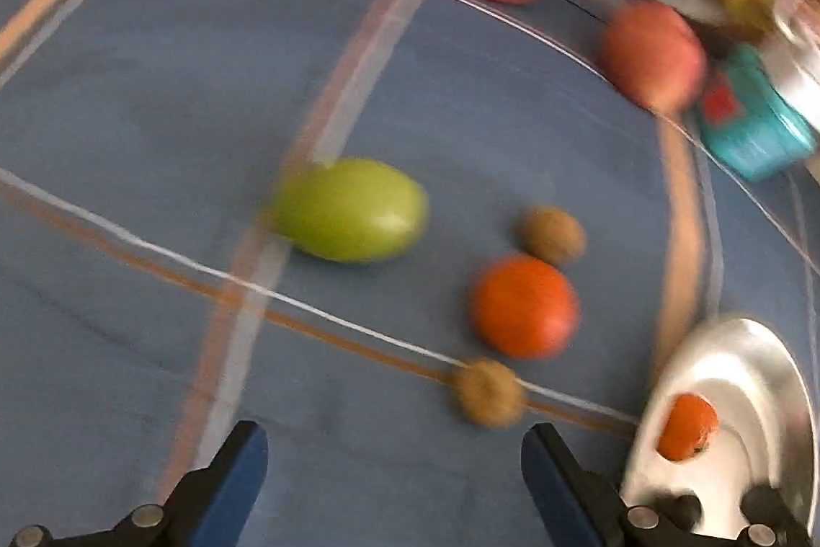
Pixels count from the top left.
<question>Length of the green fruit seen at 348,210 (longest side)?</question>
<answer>56 mm</answer>
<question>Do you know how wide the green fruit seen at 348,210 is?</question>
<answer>36 mm</answer>
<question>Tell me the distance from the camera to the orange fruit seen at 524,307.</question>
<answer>153 mm</answer>
